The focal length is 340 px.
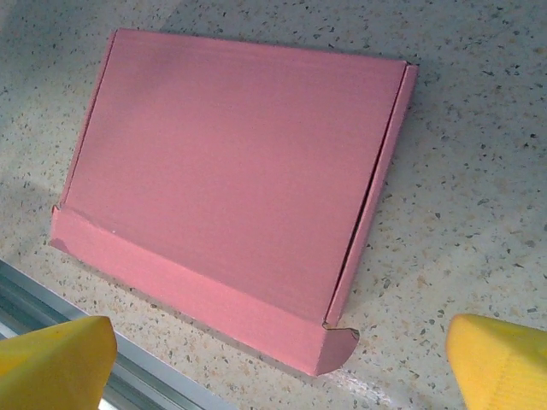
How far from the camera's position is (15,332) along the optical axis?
0.899 feet

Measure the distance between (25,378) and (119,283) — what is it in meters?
0.189

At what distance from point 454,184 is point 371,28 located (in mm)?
101

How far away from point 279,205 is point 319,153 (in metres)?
0.032

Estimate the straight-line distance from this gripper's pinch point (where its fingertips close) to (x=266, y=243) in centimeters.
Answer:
7.9

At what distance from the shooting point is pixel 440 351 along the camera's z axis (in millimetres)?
163

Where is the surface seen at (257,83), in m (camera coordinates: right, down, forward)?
(-0.009, -0.068, 0.180)

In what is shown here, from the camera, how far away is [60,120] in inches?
10.96

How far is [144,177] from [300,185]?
0.326 feet

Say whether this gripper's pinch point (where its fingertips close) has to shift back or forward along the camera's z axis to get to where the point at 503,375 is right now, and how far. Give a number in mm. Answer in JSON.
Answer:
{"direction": "back", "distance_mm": 22}

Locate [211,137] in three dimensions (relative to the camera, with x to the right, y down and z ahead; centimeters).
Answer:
(-3.5, -4.0, 18.8)

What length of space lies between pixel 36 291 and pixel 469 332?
0.314 meters

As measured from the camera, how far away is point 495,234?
0.523 feet

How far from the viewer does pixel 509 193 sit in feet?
0.522

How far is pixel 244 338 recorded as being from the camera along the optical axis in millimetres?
172

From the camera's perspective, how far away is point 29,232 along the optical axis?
279 millimetres

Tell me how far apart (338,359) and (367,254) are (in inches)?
2.20

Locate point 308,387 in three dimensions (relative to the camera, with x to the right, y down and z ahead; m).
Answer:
(0.018, 0.099, 0.184)

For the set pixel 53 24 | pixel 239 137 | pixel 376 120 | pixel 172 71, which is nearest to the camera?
pixel 376 120

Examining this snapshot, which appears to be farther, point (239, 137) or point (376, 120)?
point (239, 137)

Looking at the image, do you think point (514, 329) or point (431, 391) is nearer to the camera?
point (514, 329)

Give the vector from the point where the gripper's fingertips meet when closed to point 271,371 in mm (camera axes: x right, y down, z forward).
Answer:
(-3, 59, 99)

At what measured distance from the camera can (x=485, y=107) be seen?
16.6 centimetres

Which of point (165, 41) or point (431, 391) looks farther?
point (165, 41)

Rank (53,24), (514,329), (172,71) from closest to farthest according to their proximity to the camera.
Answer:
(514,329), (172,71), (53,24)

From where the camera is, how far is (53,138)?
0.279m

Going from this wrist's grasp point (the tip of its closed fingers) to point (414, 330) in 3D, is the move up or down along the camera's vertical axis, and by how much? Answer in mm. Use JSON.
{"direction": "down", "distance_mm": 27}
